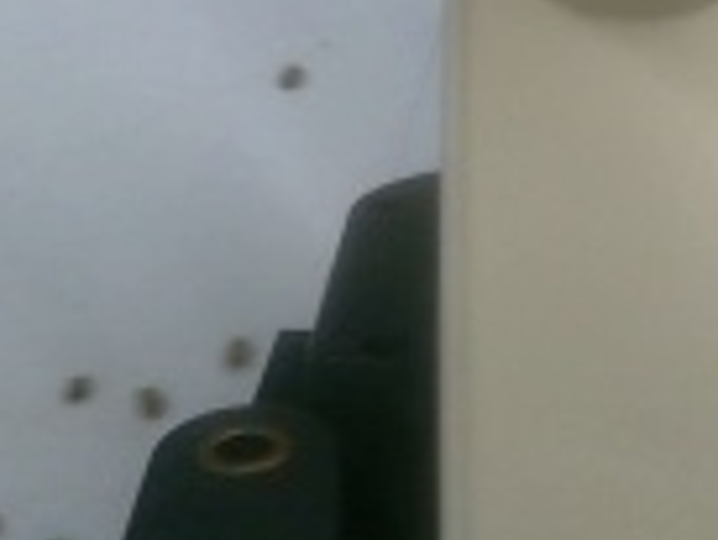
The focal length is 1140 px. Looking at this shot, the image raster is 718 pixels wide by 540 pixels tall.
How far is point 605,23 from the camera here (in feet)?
0.291

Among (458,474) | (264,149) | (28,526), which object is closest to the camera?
(458,474)

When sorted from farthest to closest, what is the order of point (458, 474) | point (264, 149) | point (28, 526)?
1. point (264, 149)
2. point (28, 526)
3. point (458, 474)

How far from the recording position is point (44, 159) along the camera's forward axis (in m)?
0.242

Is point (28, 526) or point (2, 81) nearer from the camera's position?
point (28, 526)

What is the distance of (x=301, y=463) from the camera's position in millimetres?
72

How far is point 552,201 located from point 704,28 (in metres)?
0.020

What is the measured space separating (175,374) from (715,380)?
154 mm

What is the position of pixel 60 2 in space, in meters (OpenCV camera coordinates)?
(-0.067, -0.062, 0.269)

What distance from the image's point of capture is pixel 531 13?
0.295ft

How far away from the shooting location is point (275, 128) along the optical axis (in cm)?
25.7

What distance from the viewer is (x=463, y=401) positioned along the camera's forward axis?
3.01 inches

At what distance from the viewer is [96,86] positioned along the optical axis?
256mm

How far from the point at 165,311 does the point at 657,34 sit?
152mm

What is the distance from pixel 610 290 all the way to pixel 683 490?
0.015 m

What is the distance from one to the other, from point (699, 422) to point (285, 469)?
27 mm

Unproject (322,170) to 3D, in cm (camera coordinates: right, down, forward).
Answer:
(-0.7, -2.2, 25.1)

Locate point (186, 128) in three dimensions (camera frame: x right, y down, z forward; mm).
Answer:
(-37, -31, 253)

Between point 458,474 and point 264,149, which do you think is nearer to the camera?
point 458,474

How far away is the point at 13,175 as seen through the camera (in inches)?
9.39

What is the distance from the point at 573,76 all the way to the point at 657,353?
0.078 feet

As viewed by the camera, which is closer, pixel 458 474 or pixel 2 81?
pixel 458 474

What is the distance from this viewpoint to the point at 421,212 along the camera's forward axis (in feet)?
0.332
